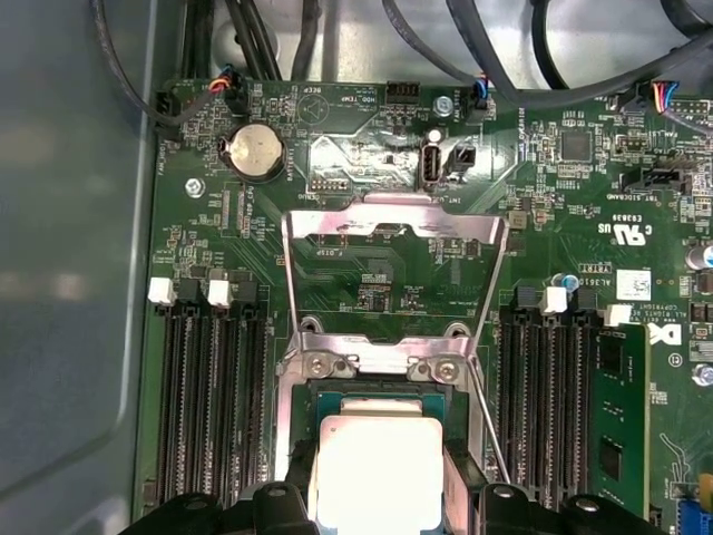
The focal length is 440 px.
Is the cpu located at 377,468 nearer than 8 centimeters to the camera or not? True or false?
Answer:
false
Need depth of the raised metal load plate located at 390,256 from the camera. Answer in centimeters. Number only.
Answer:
16.8
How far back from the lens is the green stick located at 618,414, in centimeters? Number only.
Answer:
14.3
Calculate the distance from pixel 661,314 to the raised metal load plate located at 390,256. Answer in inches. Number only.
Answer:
4.1
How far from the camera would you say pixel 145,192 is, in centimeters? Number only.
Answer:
16.6
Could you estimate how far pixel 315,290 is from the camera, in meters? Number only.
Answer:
0.167
